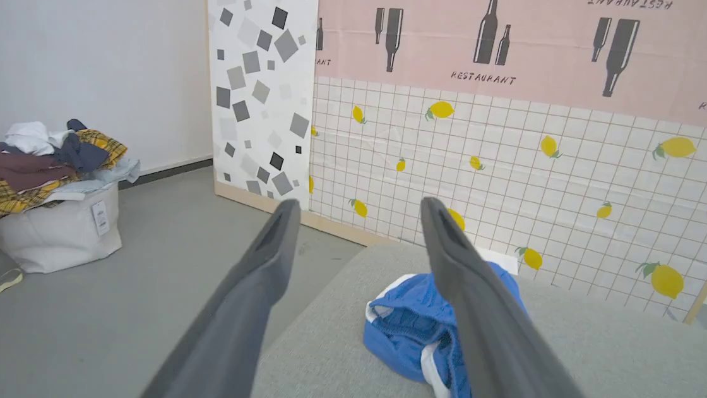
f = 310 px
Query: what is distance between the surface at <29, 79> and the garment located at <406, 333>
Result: 1.524 metres
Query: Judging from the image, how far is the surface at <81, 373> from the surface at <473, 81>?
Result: 1.213 metres
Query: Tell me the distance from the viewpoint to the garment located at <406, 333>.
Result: 0.337 metres
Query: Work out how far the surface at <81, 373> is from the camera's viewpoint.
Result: 0.664 metres
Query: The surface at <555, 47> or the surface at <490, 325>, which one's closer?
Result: the surface at <490, 325>
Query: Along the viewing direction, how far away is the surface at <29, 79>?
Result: 1.022 metres
